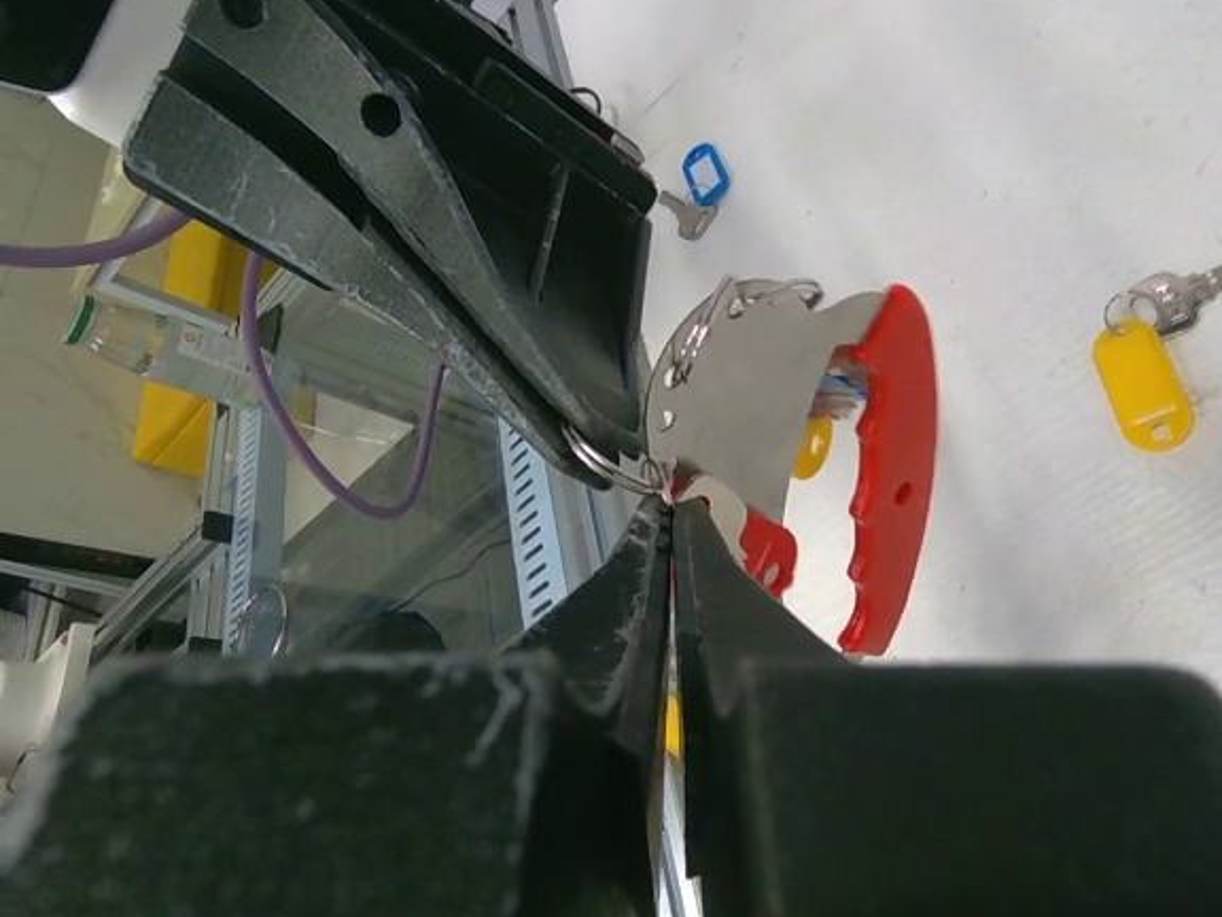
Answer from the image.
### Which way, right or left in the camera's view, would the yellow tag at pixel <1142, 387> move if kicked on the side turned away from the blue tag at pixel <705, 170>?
Left

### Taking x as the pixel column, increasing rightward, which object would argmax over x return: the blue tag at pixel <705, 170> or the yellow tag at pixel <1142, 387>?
The yellow tag

